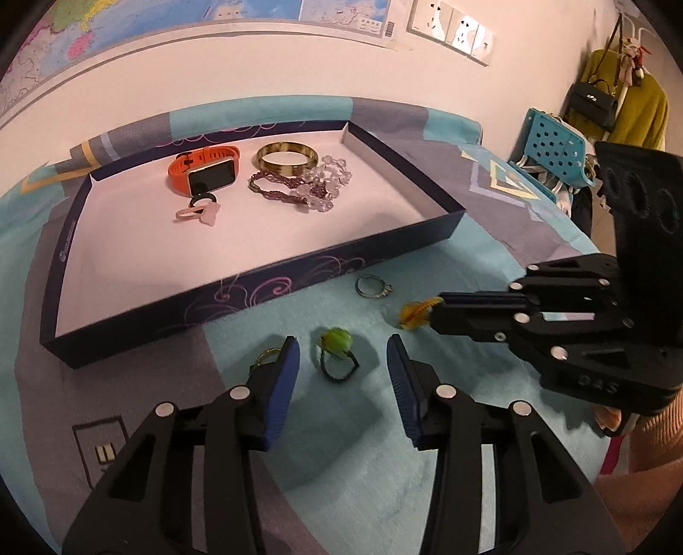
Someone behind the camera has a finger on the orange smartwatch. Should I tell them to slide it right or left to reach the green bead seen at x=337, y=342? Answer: Right.
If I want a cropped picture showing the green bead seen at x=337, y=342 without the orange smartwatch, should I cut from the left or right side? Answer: Left.
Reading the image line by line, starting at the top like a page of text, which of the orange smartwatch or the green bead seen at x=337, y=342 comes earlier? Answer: The orange smartwatch.
